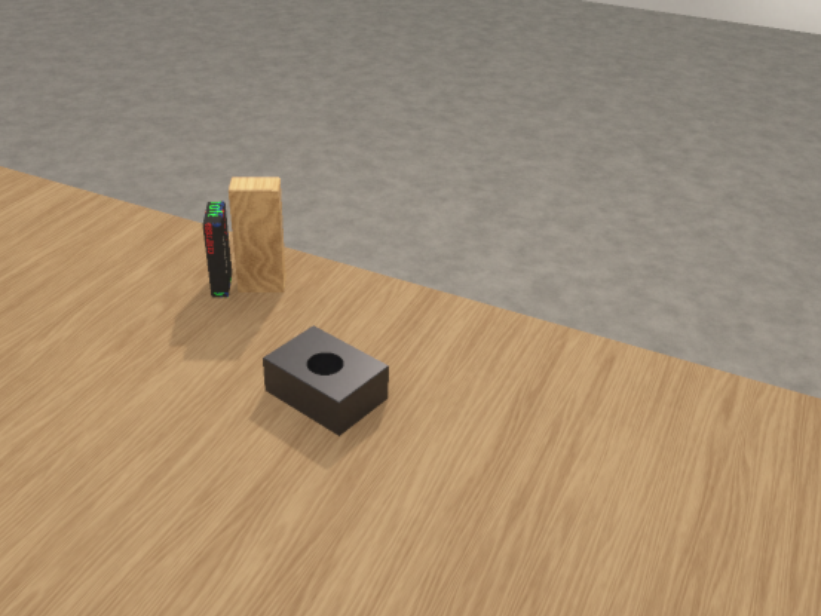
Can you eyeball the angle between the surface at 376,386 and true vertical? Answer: Approximately 1°
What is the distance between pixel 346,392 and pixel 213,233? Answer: Approximately 7.1 in
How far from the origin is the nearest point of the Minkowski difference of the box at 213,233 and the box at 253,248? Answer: Approximately 0.3 in
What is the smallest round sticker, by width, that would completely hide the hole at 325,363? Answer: Approximately 1.0 in
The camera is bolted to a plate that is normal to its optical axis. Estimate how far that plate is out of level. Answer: Approximately 55°
